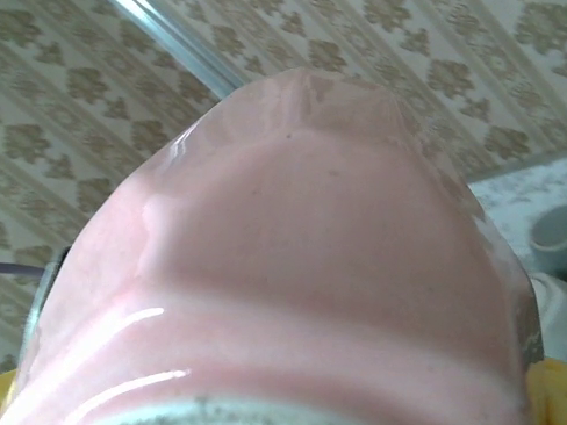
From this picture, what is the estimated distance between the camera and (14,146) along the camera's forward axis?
693 mm

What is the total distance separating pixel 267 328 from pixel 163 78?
846 mm

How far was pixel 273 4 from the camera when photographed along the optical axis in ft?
2.240

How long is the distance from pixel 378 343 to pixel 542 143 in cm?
69.5

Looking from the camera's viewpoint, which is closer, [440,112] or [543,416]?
[543,416]

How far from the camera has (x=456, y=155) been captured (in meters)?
0.746

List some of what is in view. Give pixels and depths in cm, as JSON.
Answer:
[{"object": "mug", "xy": [288, 259], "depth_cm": 5.7}]

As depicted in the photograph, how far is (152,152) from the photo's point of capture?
2.616ft

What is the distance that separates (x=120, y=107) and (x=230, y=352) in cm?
80.6

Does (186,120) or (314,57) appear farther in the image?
(186,120)

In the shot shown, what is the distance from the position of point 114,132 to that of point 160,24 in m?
0.221

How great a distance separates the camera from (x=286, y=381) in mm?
51

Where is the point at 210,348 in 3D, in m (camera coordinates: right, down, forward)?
(-0.008, 0.015, 0.052)

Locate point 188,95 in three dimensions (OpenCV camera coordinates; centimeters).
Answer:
(-17.8, -22.0, 84.5)

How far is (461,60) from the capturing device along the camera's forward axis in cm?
60.1

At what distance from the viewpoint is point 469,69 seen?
1.984 ft

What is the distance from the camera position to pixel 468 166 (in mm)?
752
